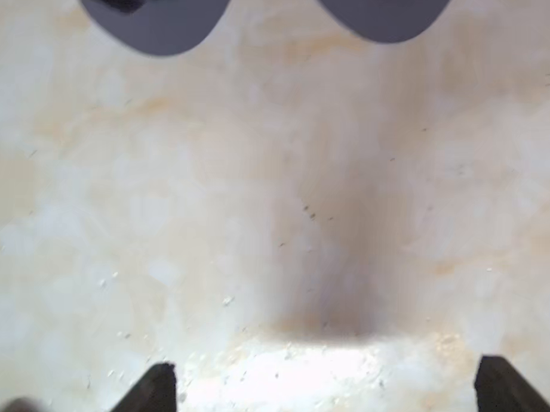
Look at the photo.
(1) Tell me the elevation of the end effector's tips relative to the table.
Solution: ~12.7 centimeters
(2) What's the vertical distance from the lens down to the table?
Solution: ~21.9 centimeters
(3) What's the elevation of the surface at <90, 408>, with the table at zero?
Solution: ~0.0 centimeters
